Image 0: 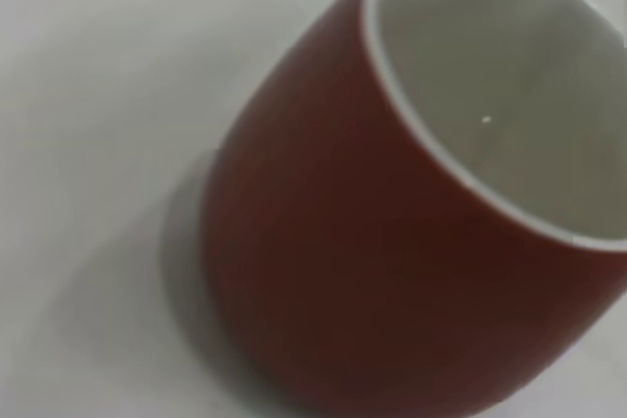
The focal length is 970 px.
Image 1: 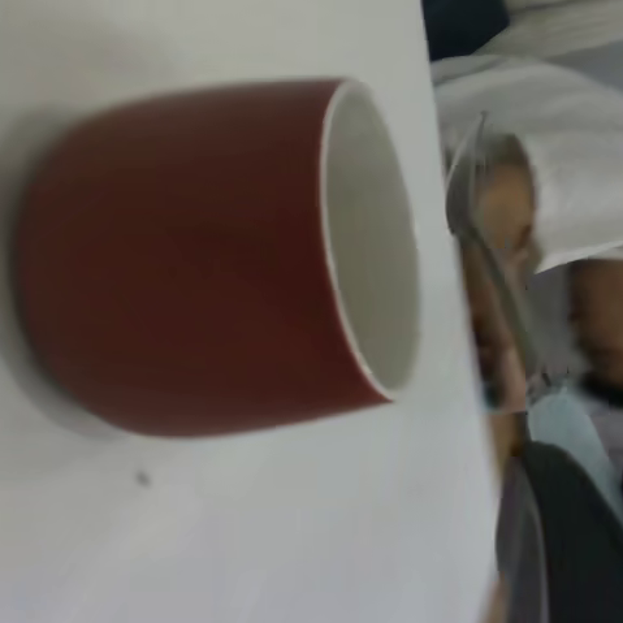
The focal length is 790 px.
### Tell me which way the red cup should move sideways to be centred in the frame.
right

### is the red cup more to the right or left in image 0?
right

